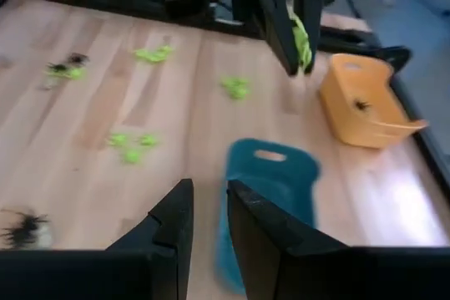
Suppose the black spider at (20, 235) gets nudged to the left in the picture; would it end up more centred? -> no
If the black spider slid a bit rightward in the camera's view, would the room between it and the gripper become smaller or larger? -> smaller
